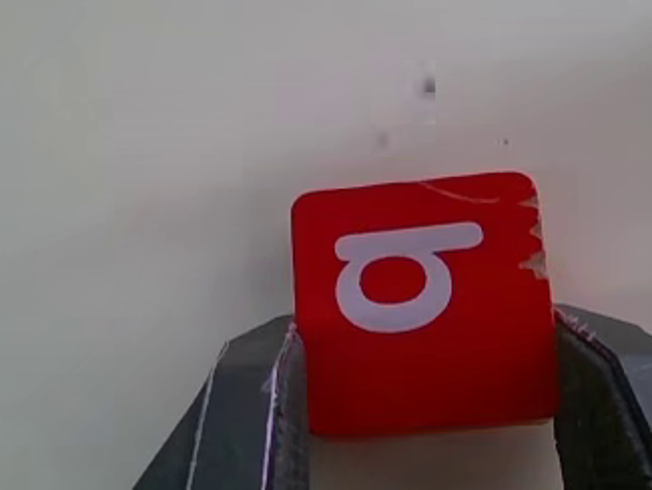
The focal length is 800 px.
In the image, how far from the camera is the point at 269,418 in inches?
2.84

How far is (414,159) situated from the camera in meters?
0.12

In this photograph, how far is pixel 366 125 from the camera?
0.12 meters

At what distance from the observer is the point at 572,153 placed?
0.372 ft

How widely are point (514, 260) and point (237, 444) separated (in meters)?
0.04

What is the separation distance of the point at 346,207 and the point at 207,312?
0.084 ft

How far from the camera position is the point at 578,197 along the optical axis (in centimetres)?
11.1

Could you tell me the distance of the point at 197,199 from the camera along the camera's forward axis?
0.383 feet

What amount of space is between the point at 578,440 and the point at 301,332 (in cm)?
3.4

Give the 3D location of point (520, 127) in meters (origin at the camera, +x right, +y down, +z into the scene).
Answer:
(0.029, -0.017, 0.116)

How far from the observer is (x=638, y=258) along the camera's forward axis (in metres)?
0.11

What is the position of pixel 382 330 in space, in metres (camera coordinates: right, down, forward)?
(0.007, 0.010, 0.094)

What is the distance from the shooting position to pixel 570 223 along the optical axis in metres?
0.11

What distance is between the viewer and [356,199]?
10.2cm

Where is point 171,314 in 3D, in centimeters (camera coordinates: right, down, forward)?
(-2.1, 1.0, 11.1)
